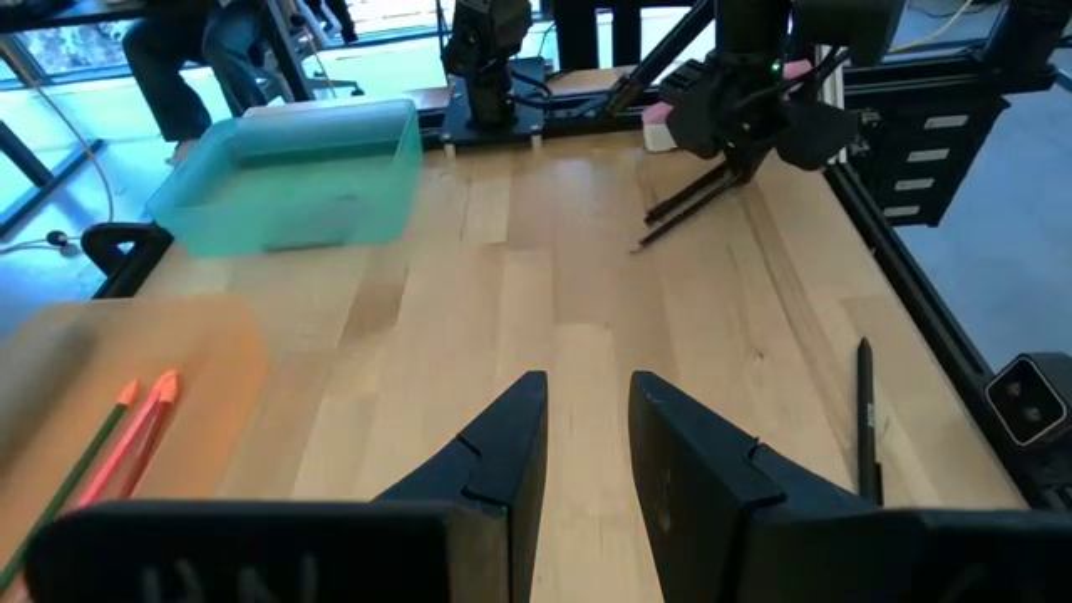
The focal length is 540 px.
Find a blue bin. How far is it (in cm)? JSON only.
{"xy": [295, 181], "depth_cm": 65.8}
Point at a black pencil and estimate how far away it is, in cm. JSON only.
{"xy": [868, 471], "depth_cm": 34.0}
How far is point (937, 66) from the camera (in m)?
0.64
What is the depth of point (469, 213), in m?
0.58
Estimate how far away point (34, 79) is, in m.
3.36
